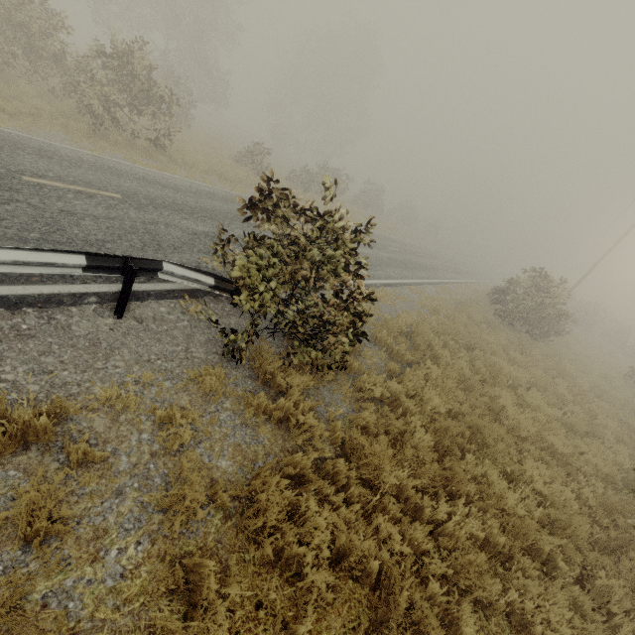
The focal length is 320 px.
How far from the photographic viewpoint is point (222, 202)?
444 inches

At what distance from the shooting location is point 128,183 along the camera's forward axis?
859 centimetres

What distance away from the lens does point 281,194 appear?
3.70 meters

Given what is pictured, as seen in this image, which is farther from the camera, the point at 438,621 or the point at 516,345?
the point at 516,345

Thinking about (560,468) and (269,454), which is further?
(560,468)

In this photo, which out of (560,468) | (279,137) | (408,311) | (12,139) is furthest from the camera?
(279,137)

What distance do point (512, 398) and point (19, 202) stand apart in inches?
457

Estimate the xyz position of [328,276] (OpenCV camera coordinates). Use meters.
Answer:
(0.18, -0.64, 4.92)

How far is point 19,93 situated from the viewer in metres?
11.3

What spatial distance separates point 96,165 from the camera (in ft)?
28.7

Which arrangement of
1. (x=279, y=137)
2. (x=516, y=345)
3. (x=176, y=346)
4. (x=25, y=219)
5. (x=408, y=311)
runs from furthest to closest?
(x=279, y=137)
(x=516, y=345)
(x=408, y=311)
(x=25, y=219)
(x=176, y=346)

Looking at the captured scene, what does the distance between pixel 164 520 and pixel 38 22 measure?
718 inches

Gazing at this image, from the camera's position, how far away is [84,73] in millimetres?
11594

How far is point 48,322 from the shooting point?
3.95 m

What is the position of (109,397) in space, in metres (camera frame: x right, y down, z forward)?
(-2.26, 0.87, 3.45)

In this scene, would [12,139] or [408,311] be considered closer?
[12,139]

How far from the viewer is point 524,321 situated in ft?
55.8

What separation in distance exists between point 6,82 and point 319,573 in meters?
18.4

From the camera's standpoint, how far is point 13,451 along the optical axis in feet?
8.88

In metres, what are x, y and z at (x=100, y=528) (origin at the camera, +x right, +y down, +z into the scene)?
(-1.75, 1.70, 2.57)

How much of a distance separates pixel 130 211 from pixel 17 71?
574 inches
